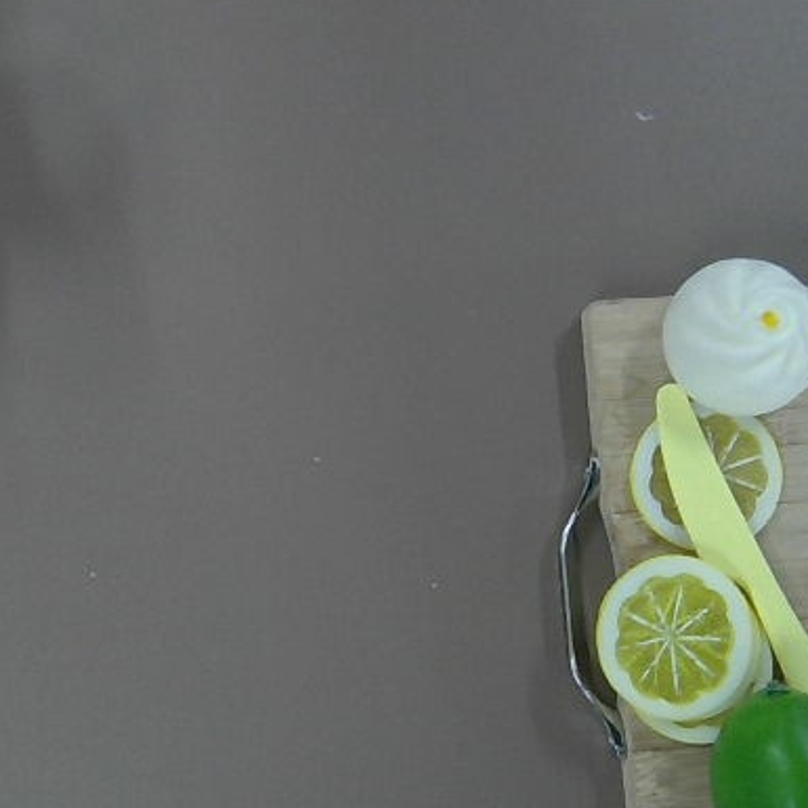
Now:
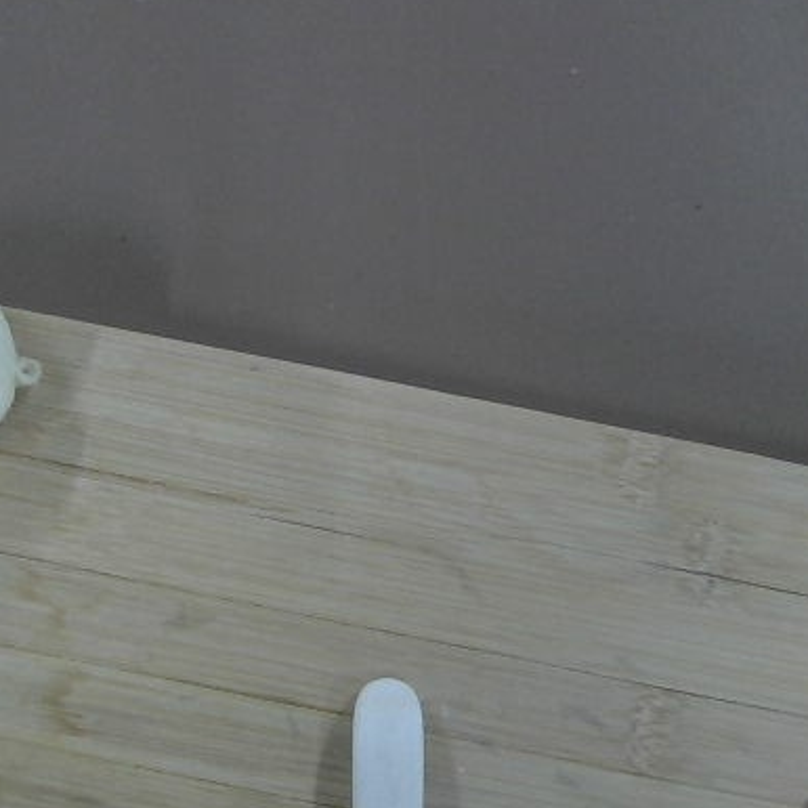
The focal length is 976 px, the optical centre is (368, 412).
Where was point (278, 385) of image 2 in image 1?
out of view
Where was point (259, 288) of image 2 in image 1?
out of view
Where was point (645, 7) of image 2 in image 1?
out of view
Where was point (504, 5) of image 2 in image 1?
out of view
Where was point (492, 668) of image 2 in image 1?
out of view
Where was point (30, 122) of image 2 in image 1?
[714, 170]
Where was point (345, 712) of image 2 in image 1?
out of view
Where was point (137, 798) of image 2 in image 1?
out of view
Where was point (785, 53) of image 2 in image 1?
out of view
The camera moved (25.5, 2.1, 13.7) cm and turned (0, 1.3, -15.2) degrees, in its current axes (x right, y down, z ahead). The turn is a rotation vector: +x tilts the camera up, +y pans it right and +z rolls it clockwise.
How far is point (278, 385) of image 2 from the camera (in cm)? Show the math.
Same point in image 1: out of view, so can't triangulate
Depth by eye ~ 25.8 cm
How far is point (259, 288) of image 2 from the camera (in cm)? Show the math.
Same point in image 1: out of view, so can't triangulate
Depth by eye ~ 27.5 cm
